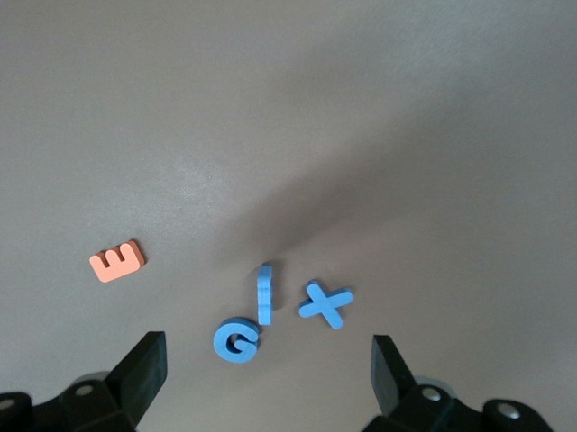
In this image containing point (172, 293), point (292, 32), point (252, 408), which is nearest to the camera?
point (292, 32)

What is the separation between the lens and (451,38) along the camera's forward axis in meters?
0.210

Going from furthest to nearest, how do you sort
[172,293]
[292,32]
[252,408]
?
[252,408], [172,293], [292,32]

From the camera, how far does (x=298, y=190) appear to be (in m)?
0.230

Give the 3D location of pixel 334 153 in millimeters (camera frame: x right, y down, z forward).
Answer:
(28, -43, 225)

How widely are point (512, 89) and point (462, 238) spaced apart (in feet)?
0.325

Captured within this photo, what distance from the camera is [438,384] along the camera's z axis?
0.862 ft

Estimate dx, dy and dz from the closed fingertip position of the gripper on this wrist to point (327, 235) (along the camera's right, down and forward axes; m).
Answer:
(0.035, -0.052, 0.073)

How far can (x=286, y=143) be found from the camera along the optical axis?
224 millimetres

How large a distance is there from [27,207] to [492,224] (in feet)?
1.030

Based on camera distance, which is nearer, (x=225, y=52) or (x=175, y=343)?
(x=225, y=52)

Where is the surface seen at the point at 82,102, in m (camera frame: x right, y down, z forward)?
(-0.131, -0.074, 0.218)

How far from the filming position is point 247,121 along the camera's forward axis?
221mm

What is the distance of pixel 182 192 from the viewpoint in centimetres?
23.0

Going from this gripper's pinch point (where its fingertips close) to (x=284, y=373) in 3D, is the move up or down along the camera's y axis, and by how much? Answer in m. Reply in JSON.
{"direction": "down", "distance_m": 0.052}

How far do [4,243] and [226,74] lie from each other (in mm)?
191

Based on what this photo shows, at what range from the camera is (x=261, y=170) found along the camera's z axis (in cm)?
22.7

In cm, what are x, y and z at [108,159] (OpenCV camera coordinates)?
(-11.9, -3.9, 22.6)

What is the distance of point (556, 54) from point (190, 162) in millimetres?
237

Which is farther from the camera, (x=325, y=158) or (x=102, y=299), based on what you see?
(x=102, y=299)

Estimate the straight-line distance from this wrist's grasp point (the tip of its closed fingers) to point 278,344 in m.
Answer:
0.095

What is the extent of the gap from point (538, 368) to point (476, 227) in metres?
0.125

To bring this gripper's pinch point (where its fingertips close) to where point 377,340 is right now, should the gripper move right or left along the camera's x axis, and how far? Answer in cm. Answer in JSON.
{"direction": "right", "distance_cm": 4.5}

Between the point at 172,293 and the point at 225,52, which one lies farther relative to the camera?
the point at 172,293

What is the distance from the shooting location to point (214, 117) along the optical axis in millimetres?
220

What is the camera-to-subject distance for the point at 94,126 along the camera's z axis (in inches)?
8.70

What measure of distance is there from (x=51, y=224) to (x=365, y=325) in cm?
22.9
